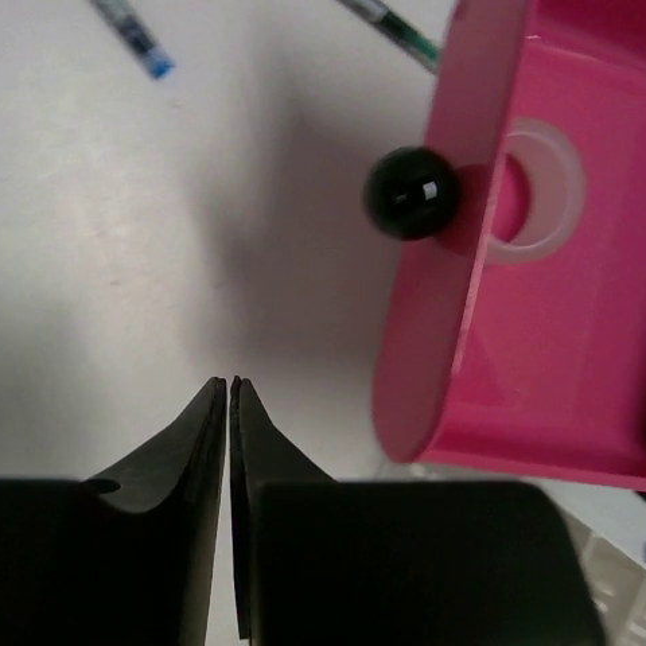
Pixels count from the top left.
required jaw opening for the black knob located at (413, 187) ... 3.0 cm.
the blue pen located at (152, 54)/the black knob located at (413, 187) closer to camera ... The black knob.
